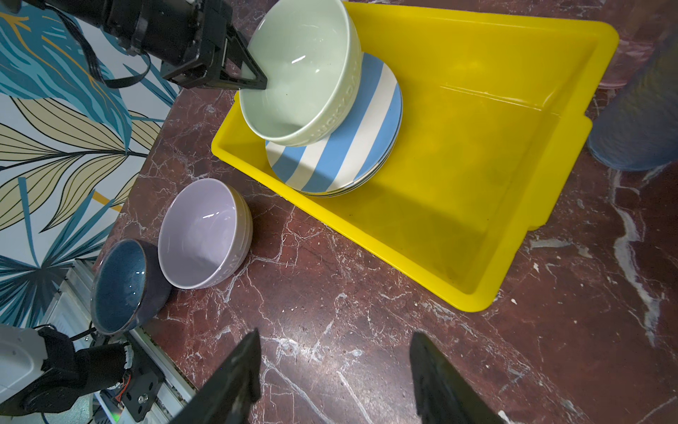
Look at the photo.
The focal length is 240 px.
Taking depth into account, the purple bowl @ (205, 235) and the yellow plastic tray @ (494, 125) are 0.472 metres apart.
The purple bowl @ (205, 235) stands 0.067 metres high.
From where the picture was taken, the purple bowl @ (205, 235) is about 0.431 metres away.
